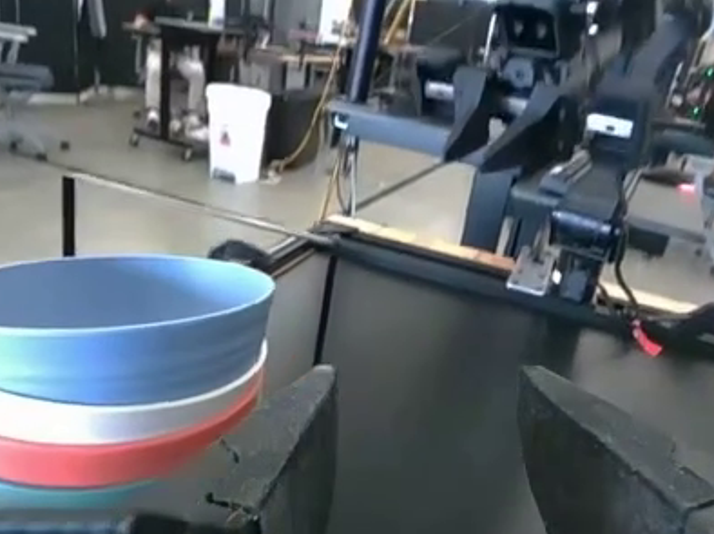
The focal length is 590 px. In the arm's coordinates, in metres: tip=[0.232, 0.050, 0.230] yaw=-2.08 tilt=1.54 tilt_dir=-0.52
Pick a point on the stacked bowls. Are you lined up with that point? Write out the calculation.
Stacked bowls: at (89, 373)
Spot straight below the gripper: below the picture
Offset right in the picture: about -0.105 m
Offset up in the picture: about 0.092 m
Picture right, in the arm's axes = (cos(yaw), sin(yaw)) = (cos(-2.08), sin(-2.08)) = (-0.487, -0.873)
Picture up, in the arm's axes = (-sin(yaw), cos(yaw)) = (0.873, -0.487)
Move = offset right * picture right + offset up * picture up = -0.105 * (-0.487, -0.873) + 0.092 * (0.873, -0.487) = (0.131, 0.047) m
New position = tip + move = (0.232, 0.050) + (0.131, 0.047) = (0.363, 0.097) m
Distance to move = sqrt(0.131^2 + 0.047^2) = 0.139 m
Lined up (within 0.02 m)? 0.139 >= 0.02, so no
